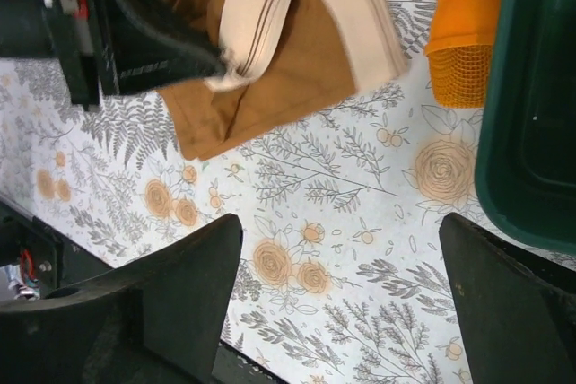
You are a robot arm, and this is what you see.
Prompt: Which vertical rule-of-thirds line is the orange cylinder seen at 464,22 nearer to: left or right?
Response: Right

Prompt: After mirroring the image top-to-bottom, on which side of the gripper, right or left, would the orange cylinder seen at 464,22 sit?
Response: Right

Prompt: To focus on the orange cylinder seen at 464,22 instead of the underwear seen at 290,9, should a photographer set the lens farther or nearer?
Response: Nearer

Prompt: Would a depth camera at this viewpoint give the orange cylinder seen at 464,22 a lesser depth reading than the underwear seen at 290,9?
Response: Yes

